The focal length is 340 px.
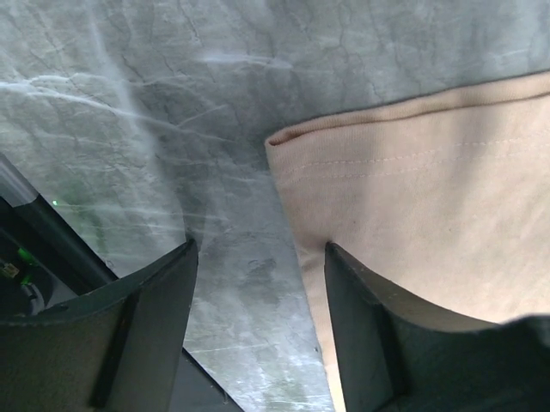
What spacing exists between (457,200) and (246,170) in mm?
86

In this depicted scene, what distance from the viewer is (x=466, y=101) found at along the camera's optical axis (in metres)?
0.107

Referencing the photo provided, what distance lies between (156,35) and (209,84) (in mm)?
19

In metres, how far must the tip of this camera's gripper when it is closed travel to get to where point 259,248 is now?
0.003

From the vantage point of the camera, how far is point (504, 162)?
0.123 meters

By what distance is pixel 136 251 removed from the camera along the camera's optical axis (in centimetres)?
15.2

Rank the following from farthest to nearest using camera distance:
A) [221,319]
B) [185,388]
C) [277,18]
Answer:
[185,388] → [221,319] → [277,18]

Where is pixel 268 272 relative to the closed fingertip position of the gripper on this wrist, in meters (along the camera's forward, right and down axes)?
(0.015, 0.003, 0.014)

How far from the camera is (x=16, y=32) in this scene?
0.296ft

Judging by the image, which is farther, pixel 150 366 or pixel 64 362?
pixel 150 366

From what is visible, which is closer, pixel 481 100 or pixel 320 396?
pixel 481 100

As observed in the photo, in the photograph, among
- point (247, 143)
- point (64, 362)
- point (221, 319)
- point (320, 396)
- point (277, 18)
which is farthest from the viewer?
point (320, 396)

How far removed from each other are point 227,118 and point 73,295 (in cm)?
11.3

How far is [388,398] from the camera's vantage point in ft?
0.232

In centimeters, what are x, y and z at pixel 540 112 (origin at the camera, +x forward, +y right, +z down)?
(11.0, 8.8, -3.2)

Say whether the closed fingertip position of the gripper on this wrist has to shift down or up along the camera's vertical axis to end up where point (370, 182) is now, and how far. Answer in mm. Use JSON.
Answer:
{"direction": "up", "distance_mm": 27}

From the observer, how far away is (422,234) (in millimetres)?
148

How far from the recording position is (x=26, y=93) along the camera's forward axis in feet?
0.333

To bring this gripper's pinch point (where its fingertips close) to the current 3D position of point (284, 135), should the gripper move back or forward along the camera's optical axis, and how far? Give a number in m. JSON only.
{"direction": "back", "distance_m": 0.036}

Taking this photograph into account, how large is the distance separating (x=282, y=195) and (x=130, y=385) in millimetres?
80

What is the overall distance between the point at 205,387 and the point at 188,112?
0.736ft

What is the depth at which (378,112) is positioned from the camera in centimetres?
10.9

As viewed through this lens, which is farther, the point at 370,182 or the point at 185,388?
the point at 185,388

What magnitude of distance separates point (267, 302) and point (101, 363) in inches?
4.72

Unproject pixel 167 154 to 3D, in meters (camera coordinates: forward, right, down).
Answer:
(0.117, -0.037, -0.019)

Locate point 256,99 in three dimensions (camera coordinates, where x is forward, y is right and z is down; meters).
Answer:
(0.105, -0.005, -0.034)

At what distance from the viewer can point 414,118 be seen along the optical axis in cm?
11.0
